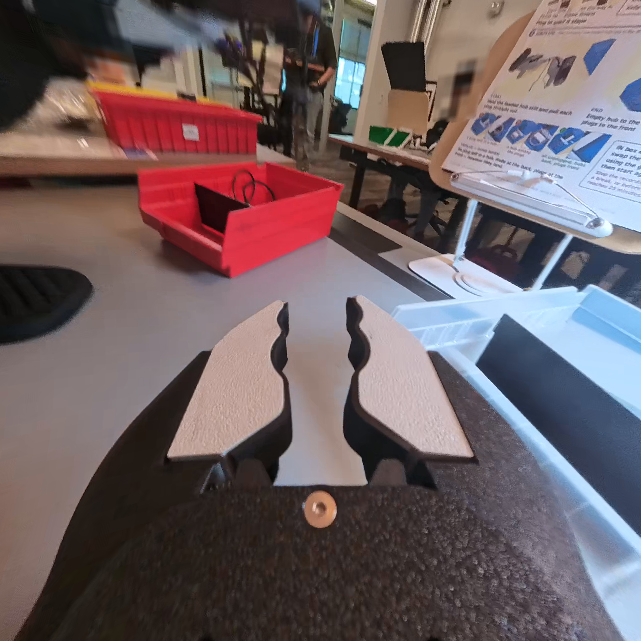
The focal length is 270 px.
For the grey table at <145, 312> and the spot at <188, 81>, whose distance to the camera is larger? The spot at <188, 81>.
Compute the depth of the spot at <346, 174> in camera coordinates. In cm, please. Approx. 452.3 cm.
distance the spot at <34, 600> and the grey table at <145, 312>
In cm, please. Approx. 25.3 cm.
Camera distance of the spot at <626, 212> (cm)? Approx. 30.0 cm.
What's the front-to-back distance from the spot at <34, 600> to the spot at <89, 108>, relative to the camera (cm)? Approx. 71.1 cm.
From the camera, how far is the spot at <245, 170> (cm)? Approx. 56.4 cm.
Now find how far the spot at <626, 212> is from the spot at <407, 198>. In cm, please. Approx. 382.0 cm.
